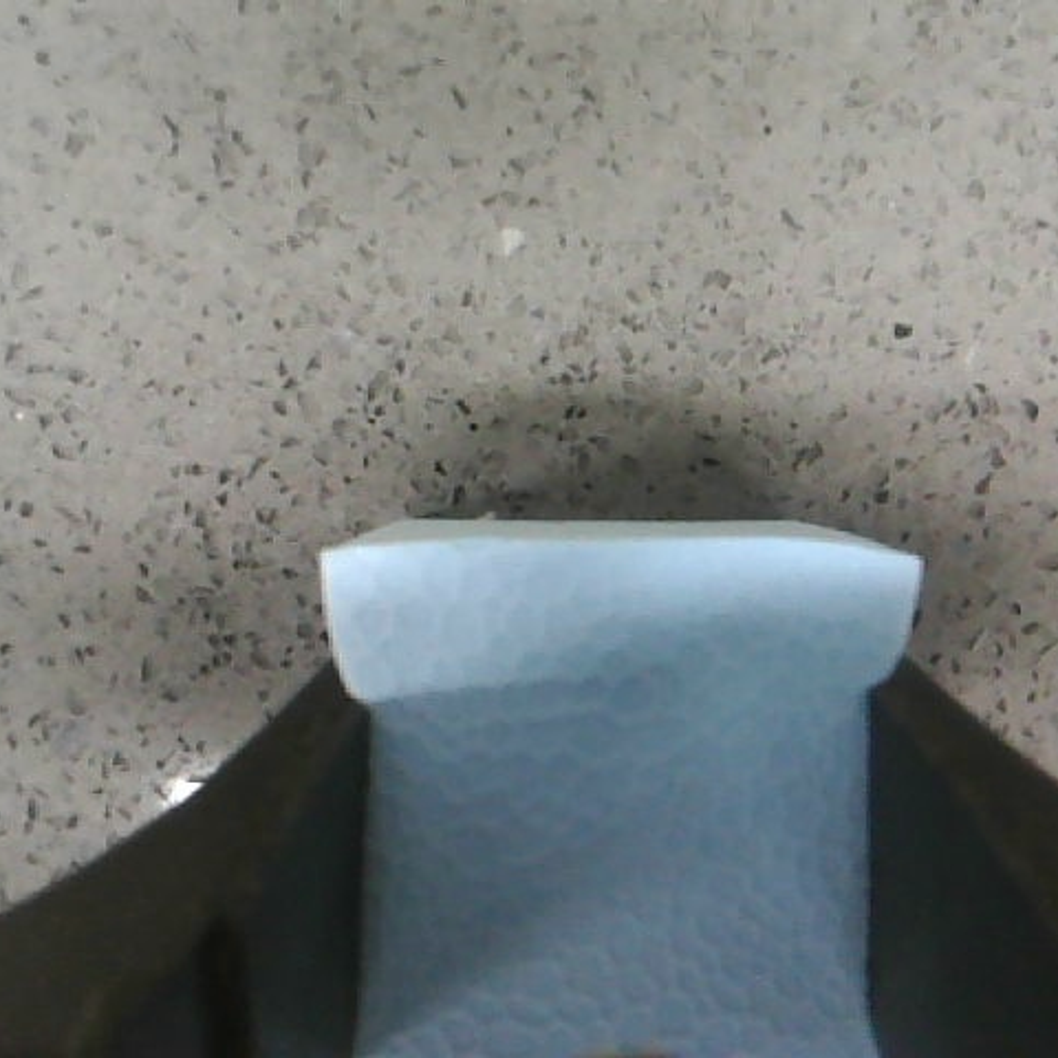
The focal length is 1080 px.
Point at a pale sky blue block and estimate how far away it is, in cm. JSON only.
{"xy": [618, 825], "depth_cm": 10.3}
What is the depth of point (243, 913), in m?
0.073
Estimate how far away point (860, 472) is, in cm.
17.3
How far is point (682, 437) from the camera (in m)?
0.170
